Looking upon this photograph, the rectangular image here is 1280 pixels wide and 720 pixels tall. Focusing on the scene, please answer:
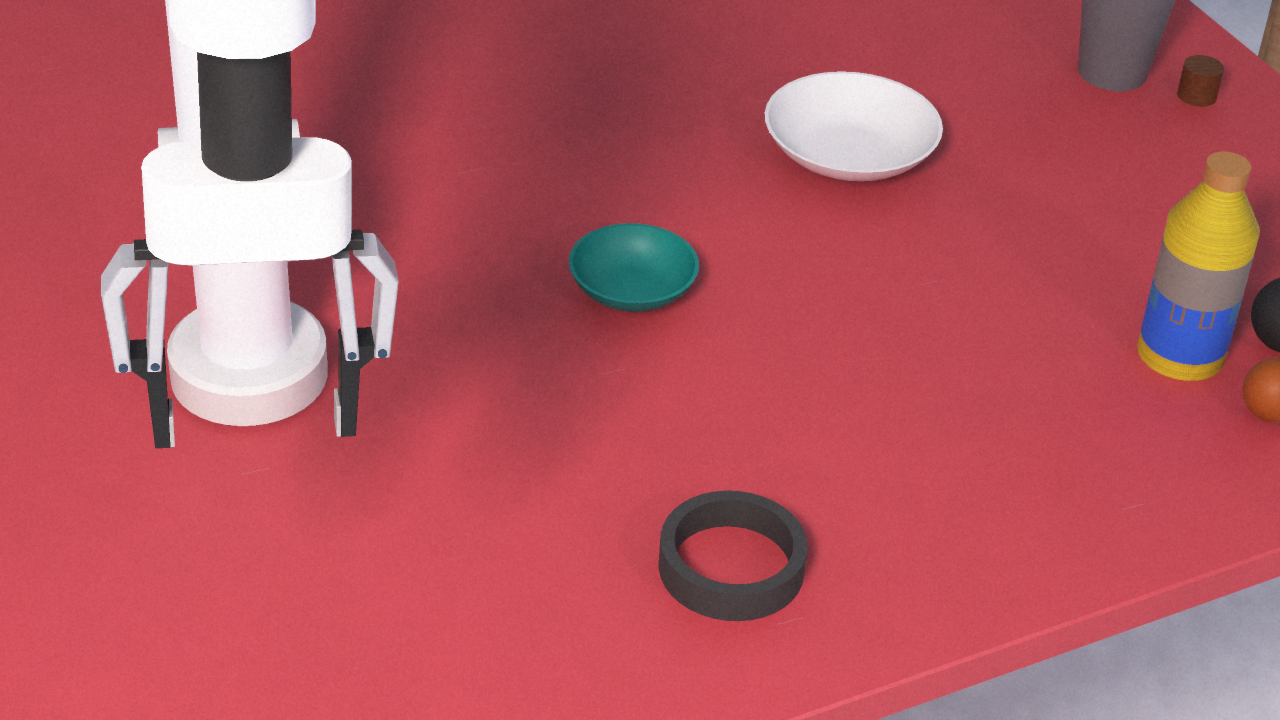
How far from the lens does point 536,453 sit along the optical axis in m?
1.553

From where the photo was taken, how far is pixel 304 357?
5.133ft

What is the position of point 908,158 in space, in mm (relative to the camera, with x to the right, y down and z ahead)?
(213, -160, 1822)

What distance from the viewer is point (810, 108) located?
1.864 meters

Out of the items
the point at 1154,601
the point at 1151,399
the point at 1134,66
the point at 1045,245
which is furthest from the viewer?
the point at 1134,66

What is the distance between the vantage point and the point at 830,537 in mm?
1503

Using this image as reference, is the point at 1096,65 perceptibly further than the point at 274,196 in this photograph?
Yes

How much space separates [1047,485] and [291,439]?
0.511 metres

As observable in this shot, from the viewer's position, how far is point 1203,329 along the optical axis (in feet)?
5.284

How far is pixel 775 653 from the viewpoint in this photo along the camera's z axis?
1.422 m

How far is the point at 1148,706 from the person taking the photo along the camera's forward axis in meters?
2.497

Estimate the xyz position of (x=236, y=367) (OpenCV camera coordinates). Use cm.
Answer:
(-27.2, 0.5, 155.1)

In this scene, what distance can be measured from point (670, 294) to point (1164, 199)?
0.431 meters

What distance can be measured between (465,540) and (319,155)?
471 mm

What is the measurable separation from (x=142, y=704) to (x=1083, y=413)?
674 millimetres

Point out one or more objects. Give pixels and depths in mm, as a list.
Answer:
- bottle [1201, 274]: 1581 mm
- cylinder [1200, 80]: 1898 mm

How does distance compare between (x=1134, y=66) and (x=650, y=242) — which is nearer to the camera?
(x=650, y=242)

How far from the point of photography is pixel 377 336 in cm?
112.0
